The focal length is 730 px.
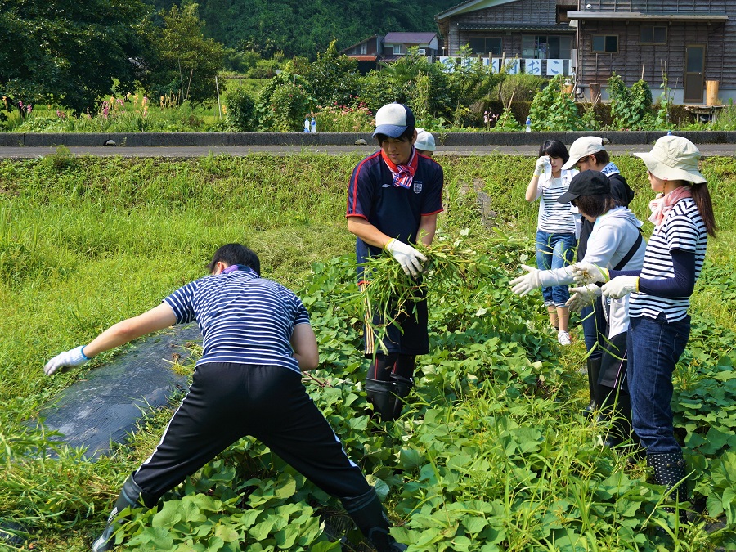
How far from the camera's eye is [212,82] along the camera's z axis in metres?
24.7

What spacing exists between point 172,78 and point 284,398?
71.1ft

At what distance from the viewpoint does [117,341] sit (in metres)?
2.82

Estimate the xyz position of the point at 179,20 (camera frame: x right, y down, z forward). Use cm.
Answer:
(-659, -892, 2562)

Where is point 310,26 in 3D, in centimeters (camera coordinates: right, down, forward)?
(-374, -1617, 4753)

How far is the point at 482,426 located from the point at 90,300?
3369 mm

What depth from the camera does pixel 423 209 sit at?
4.09m

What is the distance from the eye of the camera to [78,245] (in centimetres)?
724

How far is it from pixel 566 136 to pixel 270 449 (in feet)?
33.9

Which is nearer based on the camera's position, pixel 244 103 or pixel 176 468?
pixel 176 468

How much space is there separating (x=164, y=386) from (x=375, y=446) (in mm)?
1378

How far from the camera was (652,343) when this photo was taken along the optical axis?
3.23 m

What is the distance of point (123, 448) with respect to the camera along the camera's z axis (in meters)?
3.50

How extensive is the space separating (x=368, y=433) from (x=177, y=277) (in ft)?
10.8

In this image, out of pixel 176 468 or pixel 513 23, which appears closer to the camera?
pixel 176 468

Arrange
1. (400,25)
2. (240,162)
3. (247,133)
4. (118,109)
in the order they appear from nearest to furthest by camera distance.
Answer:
(240,162) < (247,133) < (118,109) < (400,25)

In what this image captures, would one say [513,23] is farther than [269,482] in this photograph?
Yes

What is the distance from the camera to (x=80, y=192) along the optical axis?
894cm

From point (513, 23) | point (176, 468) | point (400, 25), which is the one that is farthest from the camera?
point (400, 25)

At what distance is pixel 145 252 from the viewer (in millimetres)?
7266

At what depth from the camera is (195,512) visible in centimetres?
272

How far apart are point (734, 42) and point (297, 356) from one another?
26407 millimetres

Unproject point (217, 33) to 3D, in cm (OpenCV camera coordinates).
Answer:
(-929, -1490, 4512)
